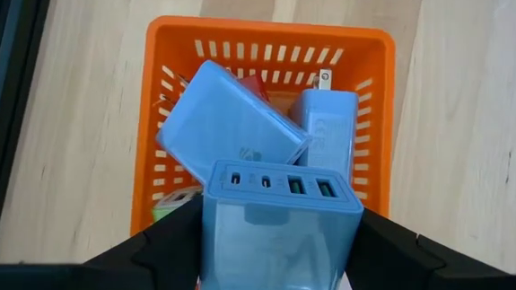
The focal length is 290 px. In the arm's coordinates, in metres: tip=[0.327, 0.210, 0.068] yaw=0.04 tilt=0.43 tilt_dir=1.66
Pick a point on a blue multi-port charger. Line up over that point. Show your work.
Blue multi-port charger: pixel (275, 227)
Where the gripper would land: (269, 208)
Error right in the image: about 0.000 m
Error up in the image: about -0.003 m
Image right, in the arm's axes = (cos(yaw), sin(yaw)) = (cos(0.04), sin(0.04)) = (0.999, 0.040)
Image up, in the arm's axes = (-sin(yaw), cos(yaw)) = (-0.040, 0.999)
Move = error right * image right + error up * image up = 0.000 * (0.999, 0.040) + (-0.003) * (-0.040, 0.999) = (0.000, -0.003) m
Target = tip + move = (0.327, 0.210) + (0.000, -0.003) = (0.327, 0.207) m
Distance to move = sqrt(0.000^2 + (-0.003)^2) = 0.003 m
Already lined up (within 0.02 m)? 0.003 < 0.02, so yes
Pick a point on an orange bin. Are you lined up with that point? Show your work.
Orange bin: pixel (374, 101)
Where the gripper would land: (269, 208)
Error right in the image: about 0.053 m
Error up in the image: about 0.047 m
Image right, in the arm's axes = (cos(yaw), sin(yaw)) = (cos(0.04), sin(0.04)) = (0.999, 0.040)
Image up, in the arm's axes = (-sin(yaw), cos(yaw)) = (-0.040, 0.999)
Move = error right * image right + error up * image up = 0.053 * (0.999, 0.040) + 0.047 * (-0.040, 0.999) = (0.051, 0.049) m
Target = tip + move = (0.327, 0.210) + (0.051, 0.049) = (0.378, 0.259) m
Distance to move = sqrt(0.051^2 + 0.049^2) = 0.071 m
Lined up (within 0.02 m)? 0.071 >= 0.02, so no
